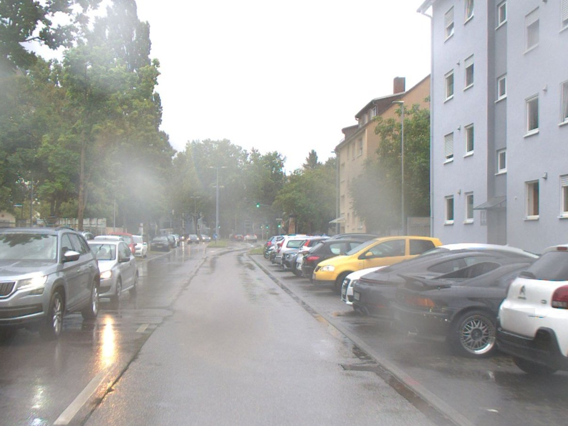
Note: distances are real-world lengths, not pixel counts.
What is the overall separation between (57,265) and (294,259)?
57.9ft

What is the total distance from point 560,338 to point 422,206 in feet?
122

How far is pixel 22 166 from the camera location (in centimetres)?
3260

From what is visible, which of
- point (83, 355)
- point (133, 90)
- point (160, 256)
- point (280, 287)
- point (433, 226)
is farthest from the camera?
point (160, 256)

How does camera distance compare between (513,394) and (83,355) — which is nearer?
(513,394)

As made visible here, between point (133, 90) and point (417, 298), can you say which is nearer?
point (417, 298)

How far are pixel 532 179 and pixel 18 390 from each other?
20.4m

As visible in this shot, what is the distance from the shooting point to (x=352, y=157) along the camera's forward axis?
61855mm

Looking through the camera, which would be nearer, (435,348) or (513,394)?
(513,394)

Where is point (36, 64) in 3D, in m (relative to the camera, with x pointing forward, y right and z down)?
(18.19, -6.01, -3.45)

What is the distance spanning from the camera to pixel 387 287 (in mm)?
12484

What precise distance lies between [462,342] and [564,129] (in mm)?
15865

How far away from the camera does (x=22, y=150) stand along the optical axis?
33.2m

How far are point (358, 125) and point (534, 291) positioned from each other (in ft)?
188

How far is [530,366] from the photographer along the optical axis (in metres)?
8.63

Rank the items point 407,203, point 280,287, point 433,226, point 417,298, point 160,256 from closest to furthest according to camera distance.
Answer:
point 417,298 < point 280,287 < point 433,226 < point 407,203 < point 160,256

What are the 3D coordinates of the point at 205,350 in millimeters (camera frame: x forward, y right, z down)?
(10139, -1069, 1765)

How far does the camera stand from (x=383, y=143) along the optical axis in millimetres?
45139

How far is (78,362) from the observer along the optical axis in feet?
29.8

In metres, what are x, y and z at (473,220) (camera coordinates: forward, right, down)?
(32.24, 7.90, 0.29)

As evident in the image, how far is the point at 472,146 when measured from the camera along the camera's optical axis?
33514 millimetres

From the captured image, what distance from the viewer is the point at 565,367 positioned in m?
7.31

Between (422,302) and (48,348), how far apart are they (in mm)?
5152
